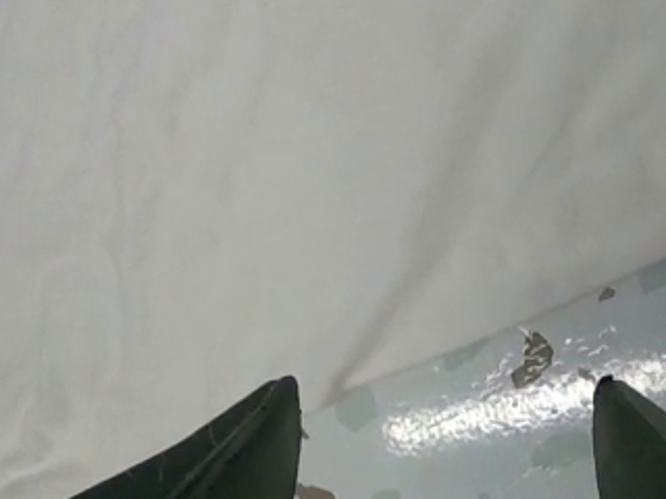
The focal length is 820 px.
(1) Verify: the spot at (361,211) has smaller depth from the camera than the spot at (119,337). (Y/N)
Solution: Y
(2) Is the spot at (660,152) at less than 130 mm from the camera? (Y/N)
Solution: N
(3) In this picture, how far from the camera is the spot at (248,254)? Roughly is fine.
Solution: Approximately 288 mm
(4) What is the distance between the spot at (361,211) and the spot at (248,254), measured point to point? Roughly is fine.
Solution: Approximately 51 mm
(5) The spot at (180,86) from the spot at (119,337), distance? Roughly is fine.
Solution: Approximately 110 mm
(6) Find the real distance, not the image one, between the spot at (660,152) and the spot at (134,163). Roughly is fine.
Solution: Approximately 189 mm
